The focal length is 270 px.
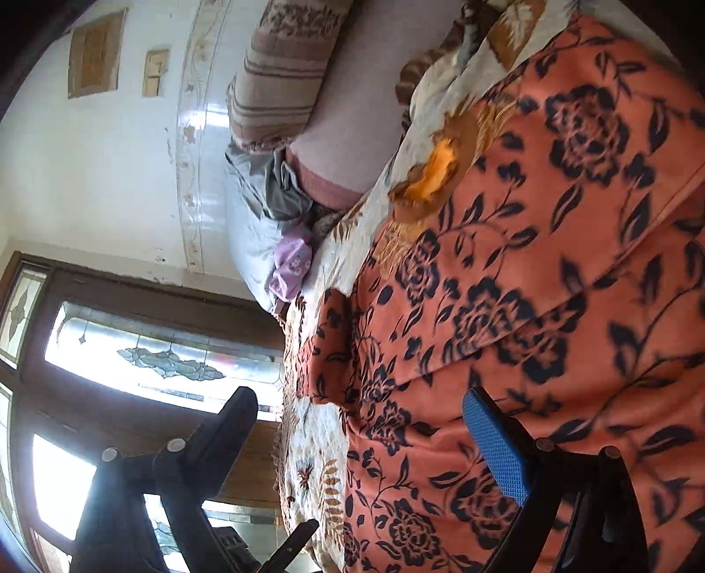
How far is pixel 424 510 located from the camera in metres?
0.160

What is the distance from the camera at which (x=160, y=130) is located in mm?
565

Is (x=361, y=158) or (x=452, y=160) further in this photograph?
(x=361, y=158)

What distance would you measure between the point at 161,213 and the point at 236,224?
442mm

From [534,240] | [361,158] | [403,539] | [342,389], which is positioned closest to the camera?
[534,240]

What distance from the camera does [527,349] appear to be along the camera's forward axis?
134mm

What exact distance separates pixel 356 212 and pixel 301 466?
0.542 metres

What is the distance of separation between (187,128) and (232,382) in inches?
41.43

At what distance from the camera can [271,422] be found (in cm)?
108.4

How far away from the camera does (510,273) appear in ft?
0.490

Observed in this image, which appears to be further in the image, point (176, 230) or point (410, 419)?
point (176, 230)

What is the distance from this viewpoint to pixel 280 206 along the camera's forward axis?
597 millimetres

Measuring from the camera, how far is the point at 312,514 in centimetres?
37.5

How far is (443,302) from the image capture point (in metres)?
0.208

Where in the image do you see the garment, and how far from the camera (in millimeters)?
(528, 264), 137 millimeters

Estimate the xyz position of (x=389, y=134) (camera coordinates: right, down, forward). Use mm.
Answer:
(55, -311, 406)

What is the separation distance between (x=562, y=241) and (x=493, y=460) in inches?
4.66

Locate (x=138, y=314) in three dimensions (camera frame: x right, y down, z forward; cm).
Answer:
(-108.6, 1.9, 101.9)
